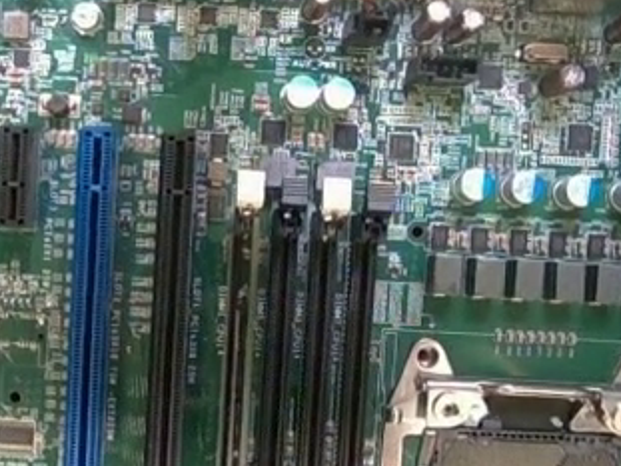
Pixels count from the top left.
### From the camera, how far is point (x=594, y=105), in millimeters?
The depth is 220 mm.

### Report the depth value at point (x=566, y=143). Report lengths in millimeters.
218 mm from the camera.

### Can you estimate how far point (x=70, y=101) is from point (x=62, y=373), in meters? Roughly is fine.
That's roughly 0.07 m.

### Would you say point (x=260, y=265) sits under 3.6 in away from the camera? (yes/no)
no

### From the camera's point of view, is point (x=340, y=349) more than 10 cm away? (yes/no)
yes

